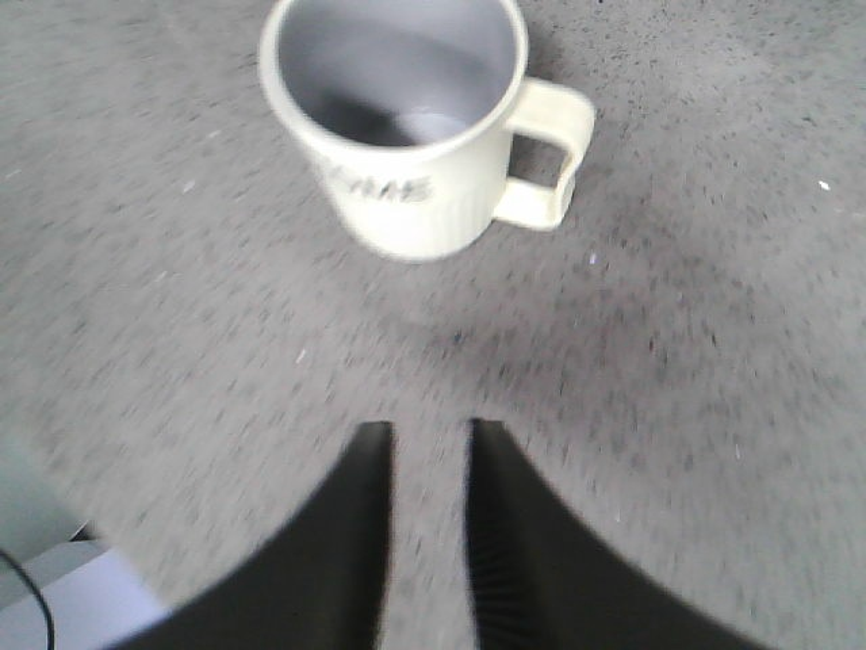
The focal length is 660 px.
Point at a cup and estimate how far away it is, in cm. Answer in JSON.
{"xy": [403, 98], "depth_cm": 29.6}
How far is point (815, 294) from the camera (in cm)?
28.3
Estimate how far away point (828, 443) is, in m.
0.266
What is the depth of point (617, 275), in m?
0.290
